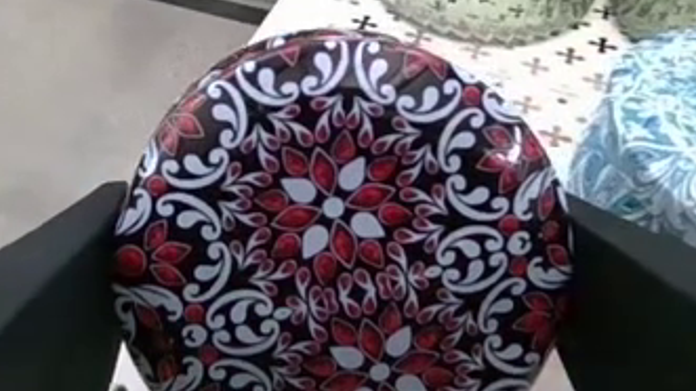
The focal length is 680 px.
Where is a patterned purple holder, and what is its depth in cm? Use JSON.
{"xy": [345, 234], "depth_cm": 8.9}
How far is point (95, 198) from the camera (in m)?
0.098
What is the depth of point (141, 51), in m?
1.741
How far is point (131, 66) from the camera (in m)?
1.702
